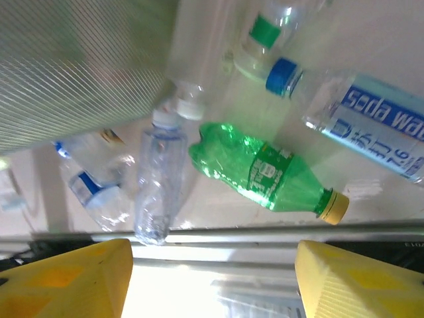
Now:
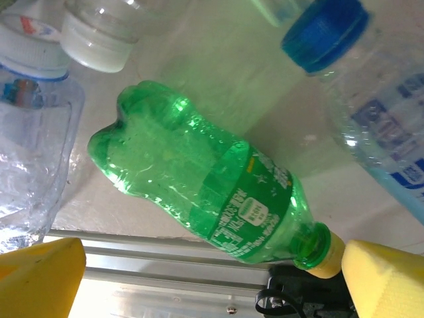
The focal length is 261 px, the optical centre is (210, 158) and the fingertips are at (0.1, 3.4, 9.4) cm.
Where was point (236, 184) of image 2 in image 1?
[255, 156]
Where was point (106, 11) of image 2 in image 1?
[193, 94]
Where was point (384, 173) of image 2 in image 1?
[328, 132]
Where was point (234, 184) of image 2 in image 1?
[254, 156]
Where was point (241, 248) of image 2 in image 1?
[266, 193]
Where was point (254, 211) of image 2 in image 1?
[267, 169]
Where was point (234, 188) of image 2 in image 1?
[255, 158]
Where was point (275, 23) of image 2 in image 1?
[262, 81]
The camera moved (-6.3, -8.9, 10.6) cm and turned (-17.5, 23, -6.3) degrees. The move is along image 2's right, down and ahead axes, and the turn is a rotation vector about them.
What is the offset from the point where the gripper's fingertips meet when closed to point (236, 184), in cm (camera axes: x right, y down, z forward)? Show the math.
Same point in image 1: (255, 156)
Lens distortion: small
Without the rotation = (255, 156) rotated by (17.5, -23, 6.3) degrees = (152, 71)
Disparity in y = 71 − 184 = -113 px
Pixels from centre = 71 − 158 = -87 px
Depth = (focal length × move down − pixels from centre × move ahead) ÷ disparity = (261 × (-8.9) − (-87) × 10.6) ÷ (-113) = (-2322.9 − (-922.2)) ÷ (-113) = -1400.7 ÷ (-113) = 12.4 cm
Right of the camera = (x − centre x) × depth ÷ focal length = (236 − 210) × 12.4 ÷ 261 = 1.2 cm
Down from the camera = (y − centre y) × depth ÷ focal length = (184 − 158) × 12.4 ÷ 261 = 1.2 cm
Offset = (right, down, depth) − fingertips = (1.2, 1.2, 12.4) − (0.1, 3.4, 9.4) = (1.1, -2.2, 3.0) cm
Between the fingers? no
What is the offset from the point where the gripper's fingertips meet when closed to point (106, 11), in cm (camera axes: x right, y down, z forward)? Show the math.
Same point in image 1: (193, 94)
Lens distortion: small
Without the rotation = (193, 94) rotated by (17.5, -23, 6.3) degrees = (81, -25)
Disparity in y = -25 − 11 = -36 px
Pixels from centre = -25 − 158 = -183 px
Depth = (focal length × move down − pixels from centre × move ahead) ÷ disparity = (261 × (-8.9) − (-183) × 10.6) ÷ (-36) = (-2322.9 − (-1939.8)) ÷ (-36) = -383.1 ÷ (-36) = 10.6 cm
Right of the camera ≈ -4.3 cm
Down from the camera ≈ -6.1 cm
Offset = (right, down, depth) − fingertips = (-4.3, -6.1, 10.6) − (0.1, 3.4, 9.4) = (-4.4, -9.5, 1.2) cm
Between the fingers? no
